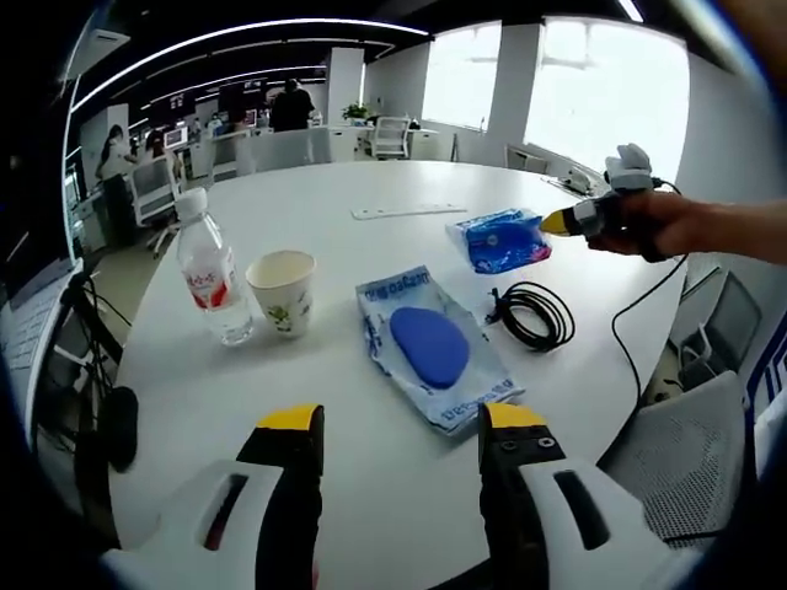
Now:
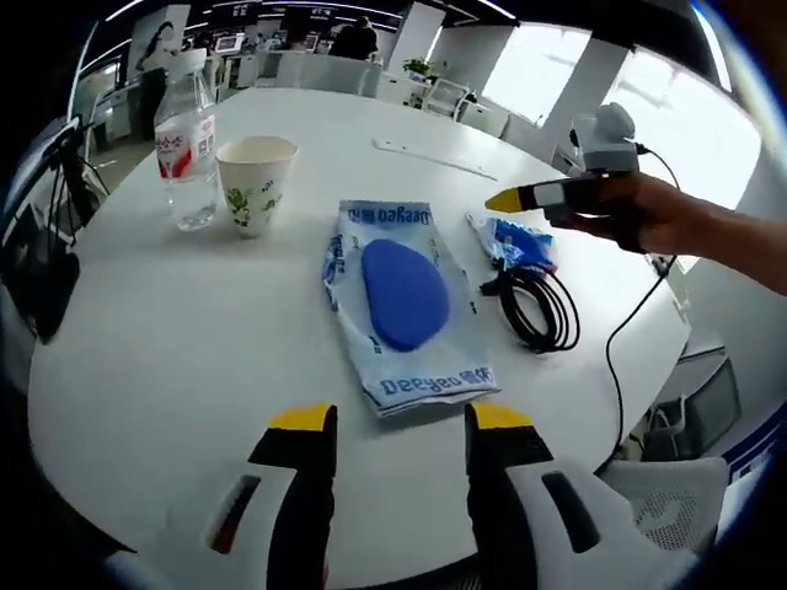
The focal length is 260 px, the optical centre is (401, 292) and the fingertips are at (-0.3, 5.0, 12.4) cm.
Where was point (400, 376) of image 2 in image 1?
[453, 405]
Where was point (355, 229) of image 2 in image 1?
[376, 306]
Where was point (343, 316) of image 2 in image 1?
[397, 378]
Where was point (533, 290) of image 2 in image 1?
[527, 303]
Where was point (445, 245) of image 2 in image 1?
[448, 295]
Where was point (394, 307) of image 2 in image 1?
[430, 359]
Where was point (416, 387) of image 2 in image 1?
[466, 409]
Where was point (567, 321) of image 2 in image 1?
[562, 318]
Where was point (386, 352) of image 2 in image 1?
[437, 392]
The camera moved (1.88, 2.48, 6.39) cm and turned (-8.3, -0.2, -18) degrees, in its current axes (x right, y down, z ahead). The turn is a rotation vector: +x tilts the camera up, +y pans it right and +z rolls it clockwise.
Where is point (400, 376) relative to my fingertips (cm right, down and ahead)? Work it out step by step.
Same point in image 1: (453, 405)
Lens distortion: small
With the camera's turn undone = (453, 405) rotated by (8.3, 0.2, 18) degrees = (421, 373)
Disparity in x = 421 - 400 = 21 px
Pixels from centre = 421 - 401 = 20 px
Depth = (focal length × move right - pixels from centre × move ahead) / disparity = (260 × 1.88 - 20 × 6.39) / 21 = (488.8 - 127.8) / 21 = 361 / 21 = 17.2 cm
Right of the camera ≈ -0.1 cm
Down from the camera ≈ 5.8 cm
Offset = (right, down, depth) - fingertips = (-0.1, 5.8, 17.2) - (-0.3, 5.0, 12.4) = (0.2, 0.8, 4.8) cm
Between the fingers? no
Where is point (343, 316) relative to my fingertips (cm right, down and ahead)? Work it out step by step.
Same point in image 1: (397, 378)
Lens distortion: small
With the camera's turn undone = (397, 378) rotated by (8.3, 0.2, 18) degrees = (378, 333)
Disparity in x = 378 - 343 = 35 px
Pixels from centre = 378 - 401 = -23 px
Depth = (focal length × move right - pixels from centre × move ahead) / disparity = (260 × 1.88 - (-23) × 6.39) / 35 = (488.8 - (-146.97)) / 35 = 635.77 / 35 = 18.2 cm
Right of the camera = (x - centre x) × depth / focal length = (343 - 401) × 18.2 / 260 = -4.1 cm
Down from the camera = (y - centre y) × depth / focal length = (316 - 292) × 18.2 / 260 = 1.7 cm
Offset = (right, down, depth) - fingertips = (-4.1, 1.7, 18.2) - (-0.3, 5.0, 12.4) = (-3.8, -3.3, 5.8) cm
Between the fingers? no
